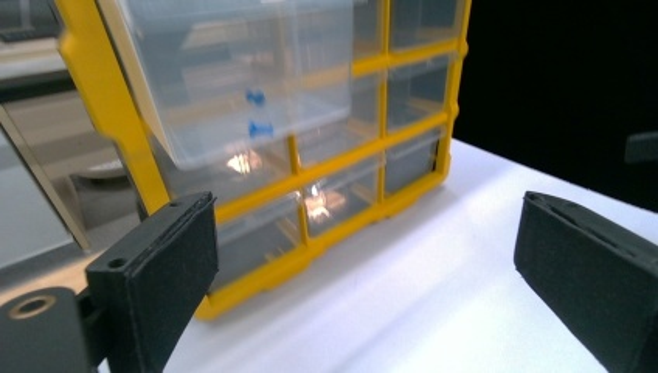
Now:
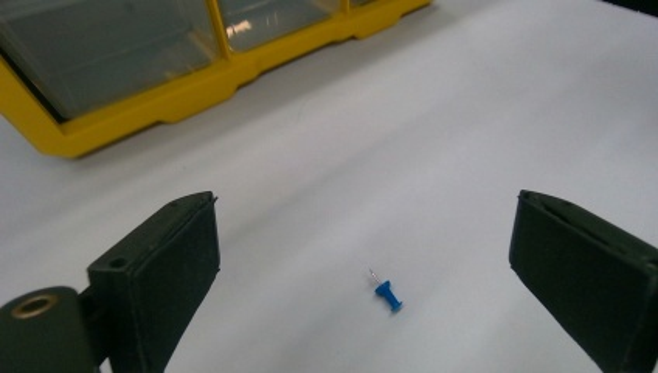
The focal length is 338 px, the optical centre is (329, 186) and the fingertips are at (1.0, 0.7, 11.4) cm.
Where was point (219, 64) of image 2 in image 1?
[300, 248]
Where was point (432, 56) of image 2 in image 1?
[443, 231]
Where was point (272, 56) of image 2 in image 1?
[334, 239]
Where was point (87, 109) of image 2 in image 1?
[220, 286]
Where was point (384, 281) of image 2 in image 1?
out of view
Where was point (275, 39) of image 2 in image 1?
[335, 226]
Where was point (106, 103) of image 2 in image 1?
[232, 280]
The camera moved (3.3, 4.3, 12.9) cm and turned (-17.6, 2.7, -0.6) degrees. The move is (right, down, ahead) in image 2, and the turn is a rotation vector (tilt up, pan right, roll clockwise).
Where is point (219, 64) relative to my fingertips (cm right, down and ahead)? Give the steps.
Match in image 1: (300, 248)
Lens distortion: small
Without the rotation = (300, 248) rotated by (17.6, -2.7, 0.6) degrees = (284, 143)
Parallax in y = 143 − 64 = 79 px
Pixels from centre = 143 − 186 = -43 px
Depth = (focal length × move down − pixels from centre × move ahead) / parallax = (338 × 4.3 − (-43) × 12.9) / 79 = (1453.4 − (-554.7)) / 79 = 2008.1 / 79 = 25.4 cm
Right of the camera = (x − centre x) × depth / focal length = (219 − 329) × 25.4 / 338 = -8.3 cm
Down from the camera = (y − centre y) × depth / focal length = (64 − 186) × 25.4 / 338 = -9.2 cm
From the fingertips = (right, down, depth) − fingertips = (-8.3, -9.2, 25.4) − (1.0, 0.7, 11.4) = (-9.3, -9.9, 14.0) cm
Between the fingers? no
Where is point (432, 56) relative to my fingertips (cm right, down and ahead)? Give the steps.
Match in image 1: (443, 231)
Lens distortion: small
Without the rotation = (443, 231) rotated by (17.6, -2.7, 0.6) degrees = (426, 128)
Parallax in y = 128 − 56 = 72 px
Pixels from centre = 128 − 186 = -58 px
Depth = (focal length × move down − pixels from centre × move ahead) / parallax = (338 × 4.3 − (-58) × 12.9) / 72 = (1453.4 − (-748.2)) / 72 = 2201.6 / 72 = 30.6 cm
Right of the camera = (x − centre x) × depth / focal length = (432 − 329) × 30.6 / 338 = 9.3 cm
Down from the camera = (y − centre y) × depth / focal length = (56 − 186) × 30.6 / 338 = -11.8 cm
From the fingertips = (right, down, depth) − fingertips = (9.3, -11.8, 30.6) − (1.0, 0.7, 11.4) = (8.3, -12.5, 19.2) cm
Between the fingers? no
